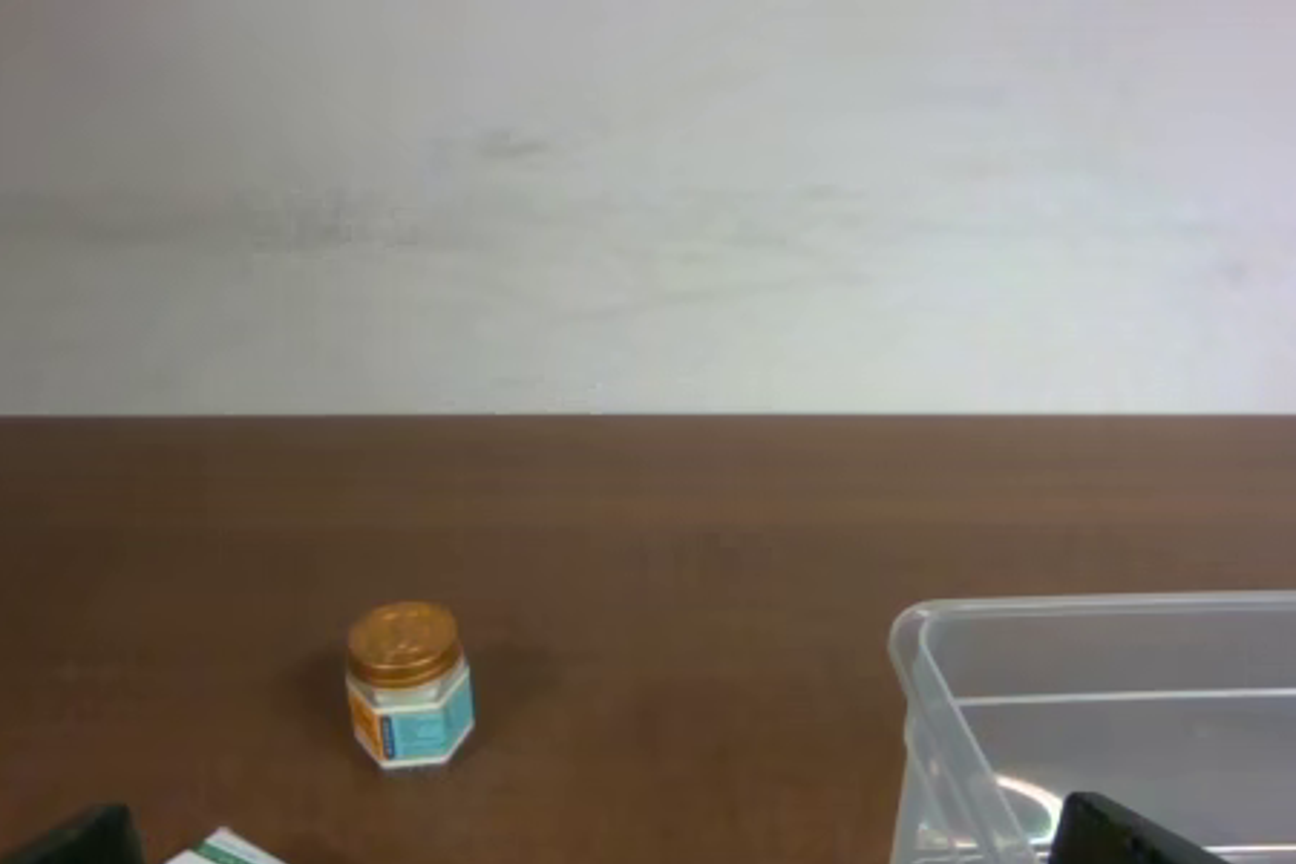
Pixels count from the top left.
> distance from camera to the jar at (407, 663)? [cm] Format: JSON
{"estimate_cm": 32.4}
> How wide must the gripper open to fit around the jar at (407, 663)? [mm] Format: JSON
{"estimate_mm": 44}
